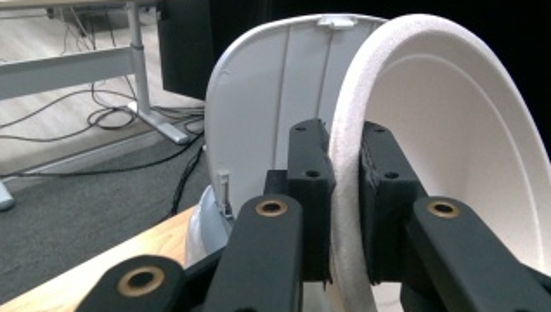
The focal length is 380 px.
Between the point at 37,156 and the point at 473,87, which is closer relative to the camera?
the point at 473,87

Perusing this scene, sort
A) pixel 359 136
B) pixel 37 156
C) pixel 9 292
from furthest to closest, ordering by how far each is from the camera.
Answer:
pixel 37 156, pixel 9 292, pixel 359 136

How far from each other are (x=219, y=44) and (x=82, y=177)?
2.731 ft

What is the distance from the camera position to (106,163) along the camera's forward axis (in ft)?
5.832

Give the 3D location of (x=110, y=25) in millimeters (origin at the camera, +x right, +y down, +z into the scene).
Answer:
(-1199, -956, 2869)

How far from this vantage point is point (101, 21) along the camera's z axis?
2.897 metres

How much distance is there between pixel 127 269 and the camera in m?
0.063

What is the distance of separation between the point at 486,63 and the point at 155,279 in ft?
0.555

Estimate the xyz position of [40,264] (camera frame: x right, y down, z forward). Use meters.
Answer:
(-0.759, 0.353, 1.293)

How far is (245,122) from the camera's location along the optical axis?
23.6 centimetres

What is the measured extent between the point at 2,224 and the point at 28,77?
63.8cm

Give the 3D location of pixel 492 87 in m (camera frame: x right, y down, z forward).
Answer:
(0.106, -0.034, 0.174)

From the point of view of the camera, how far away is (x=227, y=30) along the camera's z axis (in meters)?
1.716

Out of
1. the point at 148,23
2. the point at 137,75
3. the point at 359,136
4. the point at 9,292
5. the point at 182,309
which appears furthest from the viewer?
the point at 148,23

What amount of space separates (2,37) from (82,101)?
4.266 ft

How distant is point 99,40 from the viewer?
103.34 inches

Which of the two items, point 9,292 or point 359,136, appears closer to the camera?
point 359,136

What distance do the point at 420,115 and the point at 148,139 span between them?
1934 millimetres

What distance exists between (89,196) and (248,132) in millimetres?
1540

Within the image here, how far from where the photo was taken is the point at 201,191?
1.661 metres

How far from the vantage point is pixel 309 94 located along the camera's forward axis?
0.830 ft

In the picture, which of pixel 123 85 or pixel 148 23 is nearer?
pixel 123 85

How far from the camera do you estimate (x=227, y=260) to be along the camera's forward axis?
63mm
